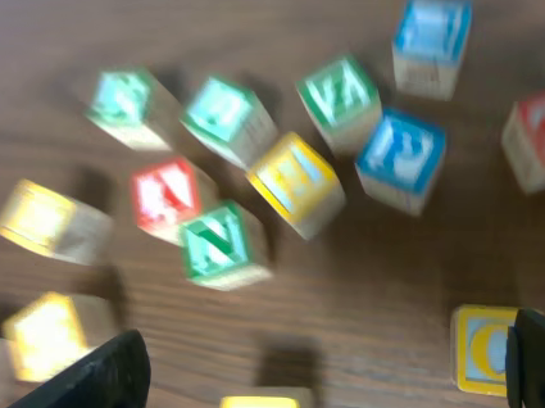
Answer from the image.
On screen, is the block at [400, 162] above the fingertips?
yes
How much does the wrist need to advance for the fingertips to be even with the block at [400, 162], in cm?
9.8cm
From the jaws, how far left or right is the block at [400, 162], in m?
right: 0.035m
